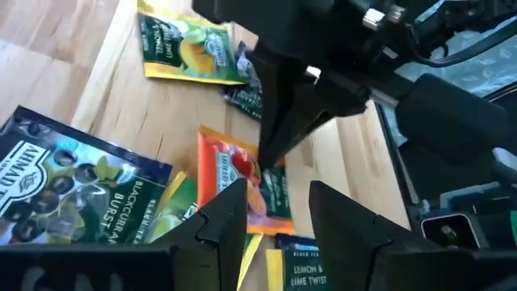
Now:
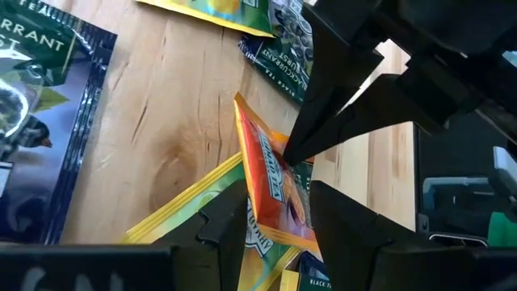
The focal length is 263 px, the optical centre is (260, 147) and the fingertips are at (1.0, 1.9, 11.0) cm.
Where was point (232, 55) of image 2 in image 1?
[216, 100]
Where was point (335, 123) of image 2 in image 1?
[286, 126]
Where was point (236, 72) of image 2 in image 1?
[220, 111]
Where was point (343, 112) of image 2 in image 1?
[289, 117]
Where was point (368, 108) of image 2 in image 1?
[301, 109]
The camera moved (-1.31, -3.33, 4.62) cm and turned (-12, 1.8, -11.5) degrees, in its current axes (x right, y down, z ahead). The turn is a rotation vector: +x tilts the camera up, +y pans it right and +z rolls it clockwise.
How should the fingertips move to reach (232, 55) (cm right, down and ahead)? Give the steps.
Same point in image 1: (216, 100)
Lens distortion: small
Corrected for the turn = (216, 100) rotated by (12, -1.8, 11.5) degrees = (221, 30)
Shift in y = 30 − 55 = -25 px
Pixels from centre = 30 − 147 = -117 px
Depth = (focal length × move down − pixels from centre × move ahead) ÷ shift = (263 × (-3.33) − (-117) × 4.62) ÷ (-25) = (-875.79 − (-540.54)) ÷ (-25) = -335.25 ÷ (-25) = 13.4 cm
Right of the camera = (x − centre x) × depth ÷ focal length = (232 − 260) × 13.4 ÷ 263 = -1.4 cm
Down from the camera = (y − centre y) × depth ÷ focal length = (55 − 147) × 13.4 ÷ 263 = -4.7 cm
From the fingertips = (right, down, depth) − fingertips = (-1.4, -4.7, 13.4) − (1.0, 1.9, 11.0) = (-2.4, -6.6, 2.4) cm
Would closing now pinch that exact spot? no
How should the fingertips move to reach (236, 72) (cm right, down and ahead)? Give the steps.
Same point in image 1: (220, 111)
Lens distortion: small
Corrected for the turn = (220, 111) rotated by (12, -1.8, 11.5) degrees = (223, 44)
Shift in y = 44 − 72 = -28 px
Pixels from centre = 44 − 147 = -103 px
Depth = (focal length × move down − pixels from centre × move ahead) ÷ shift = (263 × (-3.33) − (-103) × 4.62) ÷ (-28) = (-875.79 − (-475.86)) ÷ (-28) = -399.93 ÷ (-28) = 14.3 cm
Right of the camera = (x − centre x) × depth ÷ focal length = (236 − 260) × 14.3 ÷ 263 = -1.3 cm
Down from the camera = (y − centre y) × depth ÷ focal length = (72 − 147) × 14.3 ÷ 263 = -4.1 cm
From the fingertips = (right, down, depth) − fingertips = (-1.3, -4.1, 14.3) − (1.0, 1.9, 11.0) = (-2.3, -6.0, 3.3) cm
Would closing now pinch that exact spot? no
